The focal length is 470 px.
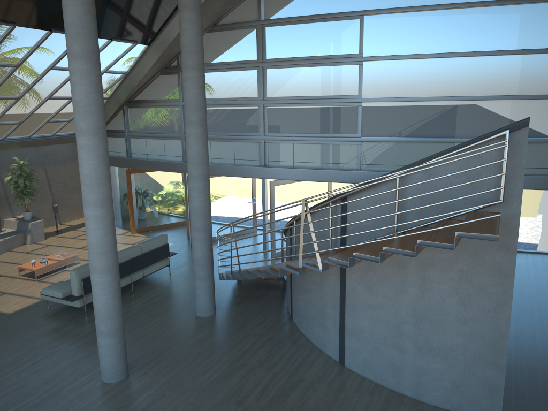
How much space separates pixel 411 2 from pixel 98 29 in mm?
6530

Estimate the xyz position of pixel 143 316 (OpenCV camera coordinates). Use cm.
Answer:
(-242, 206, 880)

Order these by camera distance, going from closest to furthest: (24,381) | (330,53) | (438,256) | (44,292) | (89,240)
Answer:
1. (438,256)
2. (89,240)
3. (24,381)
4. (44,292)
5. (330,53)

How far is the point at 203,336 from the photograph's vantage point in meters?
7.99

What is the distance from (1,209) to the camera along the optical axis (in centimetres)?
1391

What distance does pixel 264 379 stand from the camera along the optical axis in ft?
22.1

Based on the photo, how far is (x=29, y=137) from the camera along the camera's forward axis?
43.0ft

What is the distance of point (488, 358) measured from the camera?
5619 millimetres

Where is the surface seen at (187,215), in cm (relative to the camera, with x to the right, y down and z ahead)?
(-248, 28, 1359)

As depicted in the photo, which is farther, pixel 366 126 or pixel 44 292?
pixel 366 126

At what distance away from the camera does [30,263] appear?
11123mm

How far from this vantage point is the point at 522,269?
10885 mm

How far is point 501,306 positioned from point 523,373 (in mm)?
2053

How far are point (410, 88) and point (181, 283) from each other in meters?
6.57

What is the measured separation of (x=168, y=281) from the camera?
34.5 feet

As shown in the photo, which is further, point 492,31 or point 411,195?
point 492,31

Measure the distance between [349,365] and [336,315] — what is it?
74cm

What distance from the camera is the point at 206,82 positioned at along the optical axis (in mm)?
12442

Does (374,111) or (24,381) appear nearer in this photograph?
(24,381)

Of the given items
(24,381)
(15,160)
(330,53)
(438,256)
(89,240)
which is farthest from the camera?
(15,160)

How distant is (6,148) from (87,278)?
638cm

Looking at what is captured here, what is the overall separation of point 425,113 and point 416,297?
5.66 metres

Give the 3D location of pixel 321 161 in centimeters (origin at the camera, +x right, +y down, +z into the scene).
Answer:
(115, -106, 1142)
